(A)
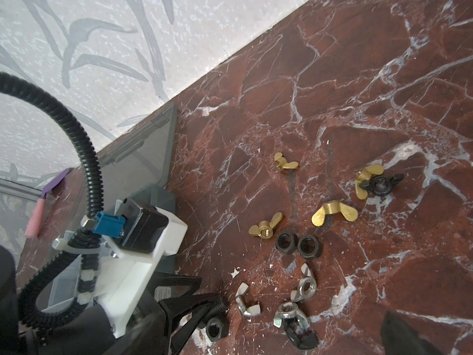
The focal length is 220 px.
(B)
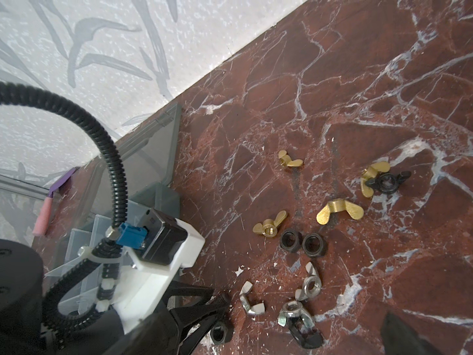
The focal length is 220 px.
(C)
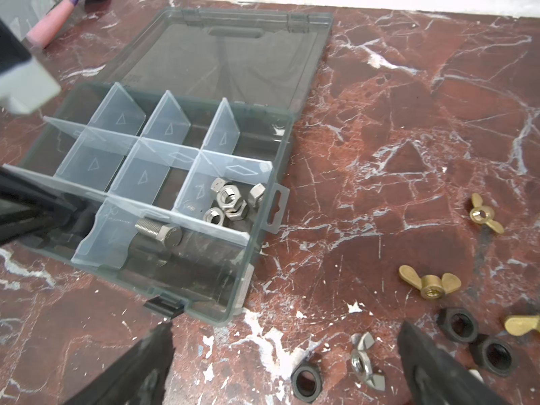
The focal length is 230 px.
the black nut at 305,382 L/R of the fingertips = right
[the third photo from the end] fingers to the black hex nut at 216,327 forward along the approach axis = 111 mm
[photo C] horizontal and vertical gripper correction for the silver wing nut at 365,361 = right by 65 mm / down by 94 mm
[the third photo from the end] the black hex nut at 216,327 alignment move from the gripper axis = left by 60 mm / down by 160 mm
